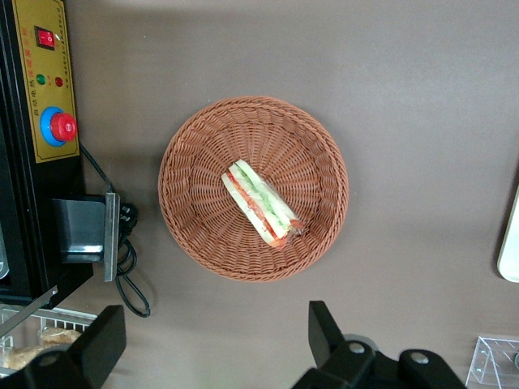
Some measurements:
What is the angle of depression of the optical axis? around 75 degrees
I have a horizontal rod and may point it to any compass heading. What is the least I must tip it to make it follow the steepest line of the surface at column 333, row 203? around 65 degrees
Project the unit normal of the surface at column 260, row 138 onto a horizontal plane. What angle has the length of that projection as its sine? around 4 degrees
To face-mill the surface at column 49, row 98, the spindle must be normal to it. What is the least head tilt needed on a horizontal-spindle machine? around 1 degree
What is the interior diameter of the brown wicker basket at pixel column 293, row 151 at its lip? around 273 mm
